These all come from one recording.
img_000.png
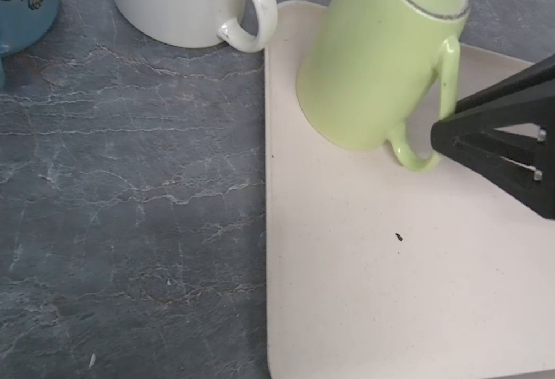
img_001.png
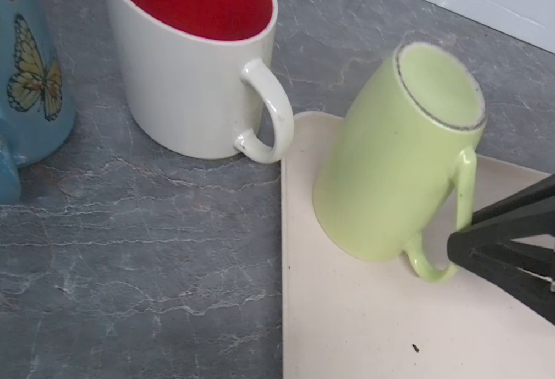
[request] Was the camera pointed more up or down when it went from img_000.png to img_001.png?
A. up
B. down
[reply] A
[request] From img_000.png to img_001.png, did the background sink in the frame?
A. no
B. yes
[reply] B
